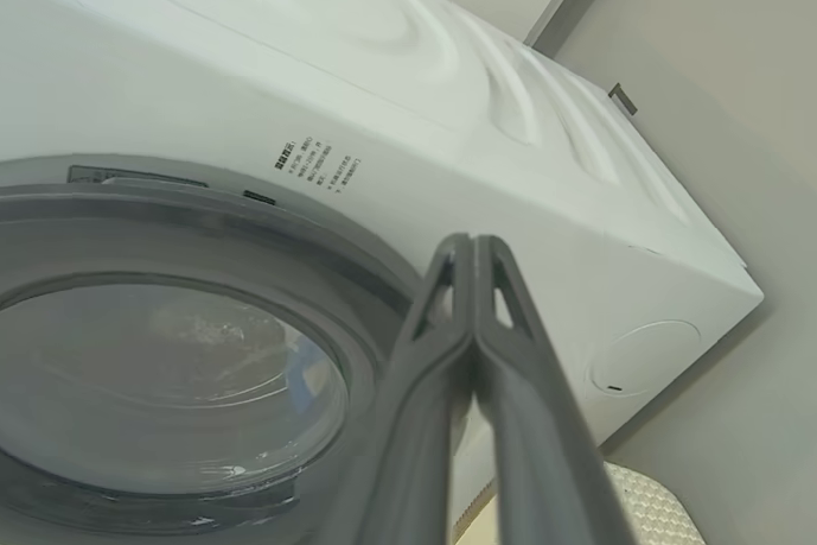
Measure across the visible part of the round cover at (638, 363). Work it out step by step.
Physical size: about 9.4 cm
Endpoints: (607, 390), (687, 323)
Apparent size = sqrt((687 - 607)^2 + (390 - 323)^2) = 104 px
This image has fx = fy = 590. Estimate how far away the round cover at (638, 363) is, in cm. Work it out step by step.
Depth = focal length * physical size / apparent size = 590 * 9.4 / 104 = 53.3 cm
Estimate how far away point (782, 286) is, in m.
0.495
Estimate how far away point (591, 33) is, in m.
0.875
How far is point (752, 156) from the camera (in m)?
0.569
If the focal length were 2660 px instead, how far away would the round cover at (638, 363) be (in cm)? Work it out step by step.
Depth = focal length * physical size / apparent size = 2660 * 9.4 / 104 = 240.4 cm
